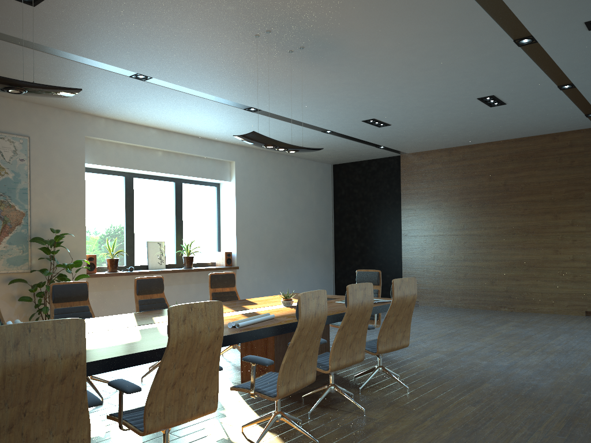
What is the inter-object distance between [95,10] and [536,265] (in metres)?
9.46

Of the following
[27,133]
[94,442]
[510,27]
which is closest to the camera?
[94,442]

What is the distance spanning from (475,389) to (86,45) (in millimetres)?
5518

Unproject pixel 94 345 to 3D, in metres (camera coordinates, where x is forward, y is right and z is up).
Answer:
(3.42, -1.34, -0.67)

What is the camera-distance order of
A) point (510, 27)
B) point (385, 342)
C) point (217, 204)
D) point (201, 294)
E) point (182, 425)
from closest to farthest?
point (182, 425) → point (385, 342) → point (510, 27) → point (201, 294) → point (217, 204)

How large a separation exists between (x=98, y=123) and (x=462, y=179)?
7.76 meters

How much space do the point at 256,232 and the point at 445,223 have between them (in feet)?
14.5

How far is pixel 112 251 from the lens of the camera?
29.6 feet

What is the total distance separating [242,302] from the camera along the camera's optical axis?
19.9 ft

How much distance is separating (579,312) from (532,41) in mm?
6459

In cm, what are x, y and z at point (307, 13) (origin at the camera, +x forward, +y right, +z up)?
(498, 12, 226)

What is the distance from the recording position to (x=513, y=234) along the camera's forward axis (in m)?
11.0

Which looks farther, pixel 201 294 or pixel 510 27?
pixel 201 294

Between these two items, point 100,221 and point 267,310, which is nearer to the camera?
point 267,310

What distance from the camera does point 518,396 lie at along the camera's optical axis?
4.82 meters

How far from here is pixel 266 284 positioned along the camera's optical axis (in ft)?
39.0

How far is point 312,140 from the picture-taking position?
1084 centimetres

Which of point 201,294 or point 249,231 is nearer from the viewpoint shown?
point 201,294

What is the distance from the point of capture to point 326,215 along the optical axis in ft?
45.4

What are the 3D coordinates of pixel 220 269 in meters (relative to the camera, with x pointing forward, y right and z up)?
(10.69, -1.56, -0.50)

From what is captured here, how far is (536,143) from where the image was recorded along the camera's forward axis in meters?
10.7

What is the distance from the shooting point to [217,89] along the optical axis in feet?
24.0

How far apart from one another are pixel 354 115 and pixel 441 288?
16.9 ft
